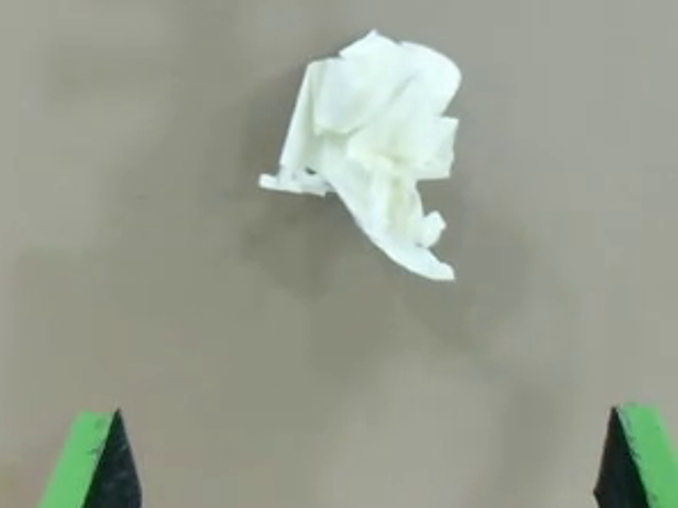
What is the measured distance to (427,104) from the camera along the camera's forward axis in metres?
0.235

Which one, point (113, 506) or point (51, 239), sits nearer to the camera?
point (113, 506)

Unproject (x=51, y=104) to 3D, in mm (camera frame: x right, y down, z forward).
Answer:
(-87, -44, 239)

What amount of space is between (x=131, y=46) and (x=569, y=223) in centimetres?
14.8

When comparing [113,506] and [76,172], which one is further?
[76,172]

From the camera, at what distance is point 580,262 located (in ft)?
0.873

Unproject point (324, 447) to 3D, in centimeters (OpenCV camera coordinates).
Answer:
(-0.5, 6.4, 27.0)

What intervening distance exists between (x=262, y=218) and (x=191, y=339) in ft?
0.146

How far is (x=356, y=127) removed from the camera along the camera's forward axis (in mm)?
235

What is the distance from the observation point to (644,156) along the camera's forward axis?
26.1cm

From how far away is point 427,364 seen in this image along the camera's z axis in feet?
0.878

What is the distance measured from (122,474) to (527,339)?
0.556 ft

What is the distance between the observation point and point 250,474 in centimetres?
27.0

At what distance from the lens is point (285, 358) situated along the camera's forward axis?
0.861ft

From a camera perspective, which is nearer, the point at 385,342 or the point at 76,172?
the point at 76,172

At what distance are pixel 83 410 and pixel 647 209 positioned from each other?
7.73 inches

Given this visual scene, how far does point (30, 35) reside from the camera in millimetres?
235

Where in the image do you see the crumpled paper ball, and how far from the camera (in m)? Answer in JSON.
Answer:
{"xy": [374, 154], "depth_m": 0.231}
